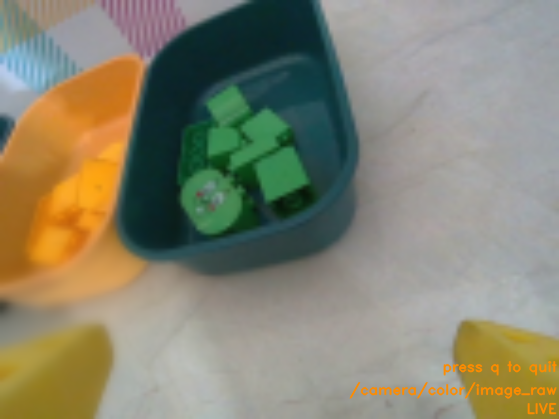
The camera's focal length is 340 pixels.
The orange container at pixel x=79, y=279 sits 0.209 m from the gripper's fingertips.
